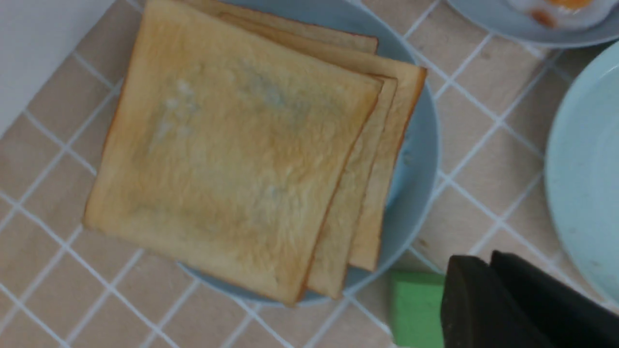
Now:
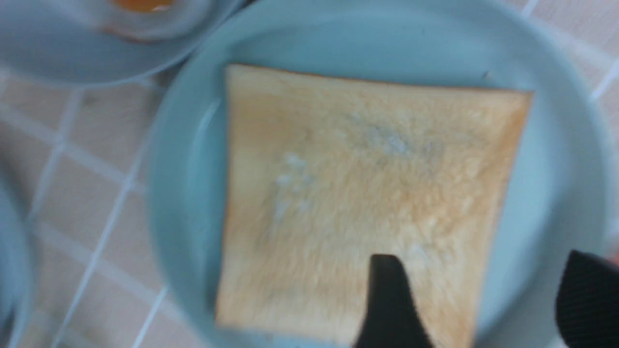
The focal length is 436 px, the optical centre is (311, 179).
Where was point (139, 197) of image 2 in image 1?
[499, 133]
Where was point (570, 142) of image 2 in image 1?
out of view
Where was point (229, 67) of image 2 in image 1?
out of view
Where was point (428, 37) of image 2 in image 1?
out of view
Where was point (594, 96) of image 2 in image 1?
out of view
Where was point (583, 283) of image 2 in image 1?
on the gripper
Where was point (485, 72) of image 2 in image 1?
out of view
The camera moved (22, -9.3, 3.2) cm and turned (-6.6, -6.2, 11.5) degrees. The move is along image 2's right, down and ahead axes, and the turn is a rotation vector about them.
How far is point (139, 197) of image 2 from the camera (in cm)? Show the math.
Match in image 1: (499, 133)
Lens distortion: small
Without the rotation = (499, 133) rotated by (6.6, 6.2, -11.5) degrees = (544, 33)
Shift in x = 544 − 139 = 405 px
Pixels from centre = 544 − 311 = 233 px
Depth = (focal length × move right − pixels from centre × move ahead) / shift = (436 × 22 − 233 × 3.2) / 405 = (9592 − 745.6) / 405 = 8846.4 / 405 = 21.8 cm
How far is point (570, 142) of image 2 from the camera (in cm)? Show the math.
Match in image 1: out of view, so can't triangulate
Depth ≈ 17.4 cm
